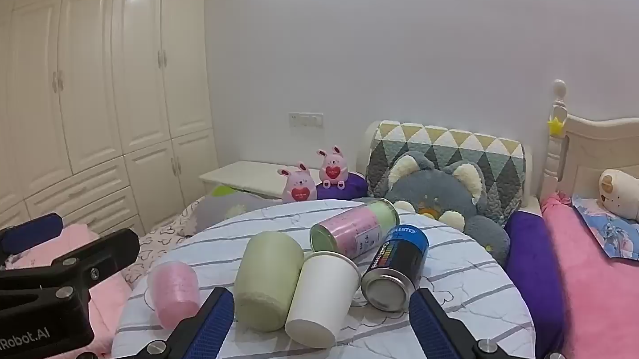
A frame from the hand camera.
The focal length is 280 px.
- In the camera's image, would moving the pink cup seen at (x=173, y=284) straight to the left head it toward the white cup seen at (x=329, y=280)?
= no
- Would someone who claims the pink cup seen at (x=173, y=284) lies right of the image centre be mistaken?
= yes
